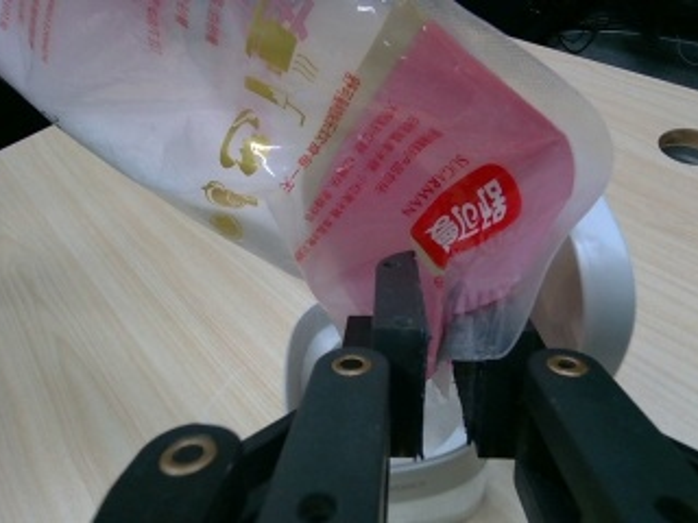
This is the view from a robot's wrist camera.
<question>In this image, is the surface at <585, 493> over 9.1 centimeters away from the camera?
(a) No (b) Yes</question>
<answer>(a) No</answer>
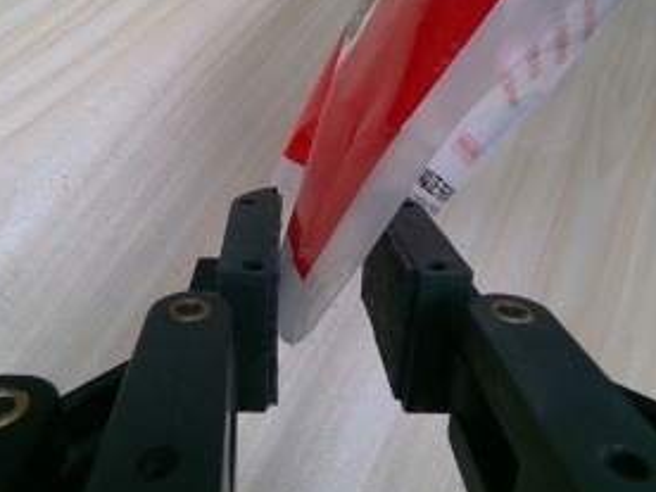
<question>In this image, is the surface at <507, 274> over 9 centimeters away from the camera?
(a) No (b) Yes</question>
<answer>(b) Yes</answer>
